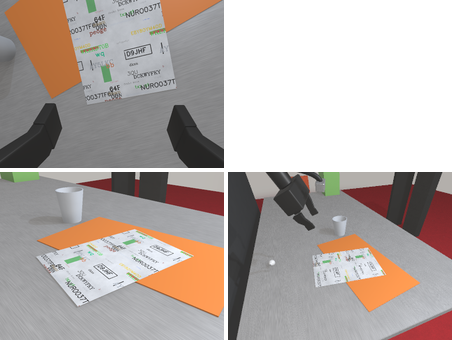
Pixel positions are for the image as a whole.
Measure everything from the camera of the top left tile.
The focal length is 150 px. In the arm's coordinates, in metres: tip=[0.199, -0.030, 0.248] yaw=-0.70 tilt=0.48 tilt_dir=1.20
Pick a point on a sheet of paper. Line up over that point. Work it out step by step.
Sheet of paper: at (120, 47)
Where the gripper would land: (131, 83)
Offset right in the picture ≈ -0.029 m
Offset up in the picture ≈ 0.081 m
Picture right, in the arm's axes = (cos(yaw), sin(yaw)) = (cos(-0.70), sin(-0.70)) = (0.765, -0.644)
Picture up, in the arm's axes = (-sin(yaw), cos(yaw)) = (0.644, 0.765)
Move = offset right × picture right + offset up × picture up = -0.029 × (0.765, -0.644) + 0.081 × (0.644, 0.765) = (0.030, 0.081) m
Goal = tip + move = (0.199, -0.030) + (0.030, 0.081) = (0.229, 0.051) m
Length of the move = √(0.030² + 0.081²) = 0.086 m
Lined up before the move (within 0.02 m)? 0.086 ≥ 0.02, so no
